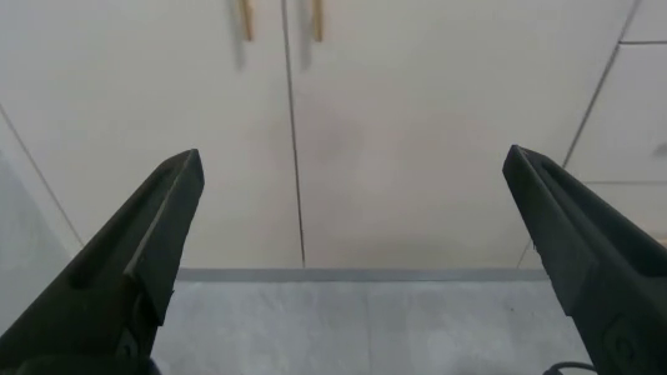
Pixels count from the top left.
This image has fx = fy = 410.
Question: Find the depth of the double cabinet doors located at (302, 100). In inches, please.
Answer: 20.8 inches.

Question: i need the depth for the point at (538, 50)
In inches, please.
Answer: 19.5 inches.

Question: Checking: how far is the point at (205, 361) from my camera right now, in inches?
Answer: 28.7 inches.

